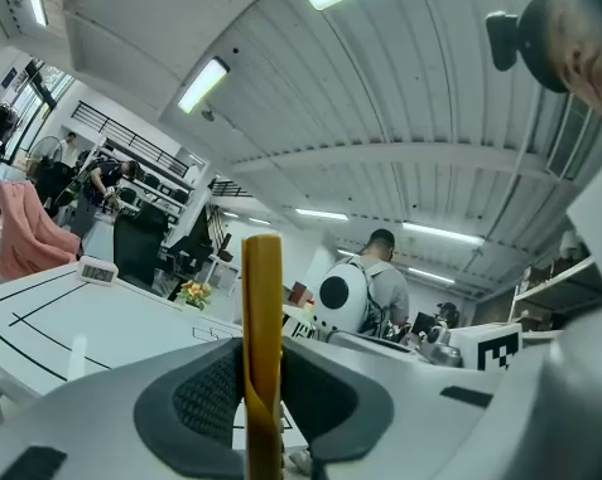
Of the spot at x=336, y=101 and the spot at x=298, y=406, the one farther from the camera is the spot at x=336, y=101.
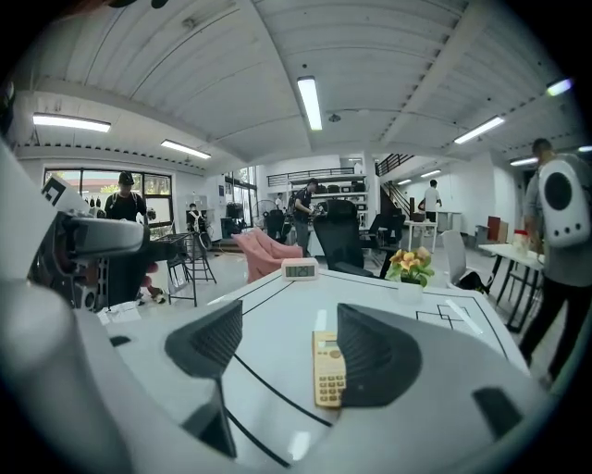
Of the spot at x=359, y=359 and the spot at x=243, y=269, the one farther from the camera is the spot at x=243, y=269.
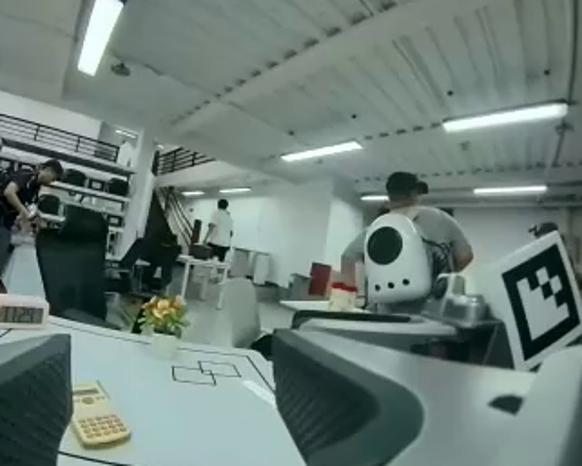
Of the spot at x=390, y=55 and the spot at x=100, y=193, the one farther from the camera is the spot at x=100, y=193.
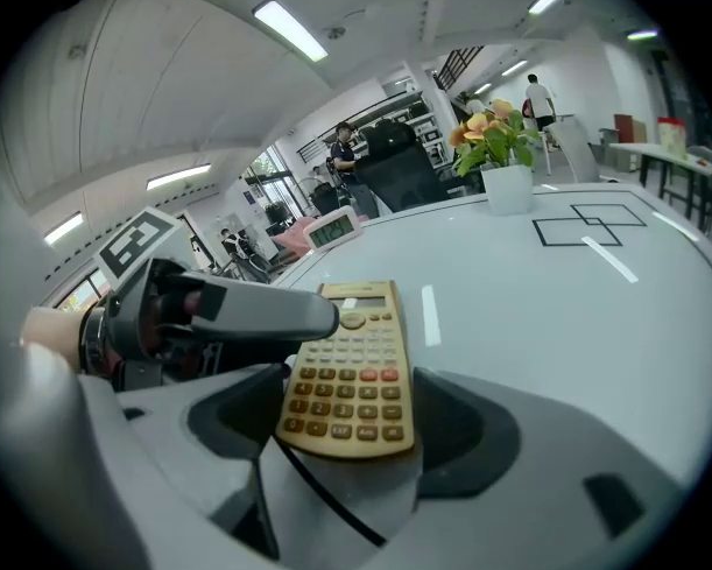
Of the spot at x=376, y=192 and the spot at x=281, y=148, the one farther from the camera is the spot at x=281, y=148.
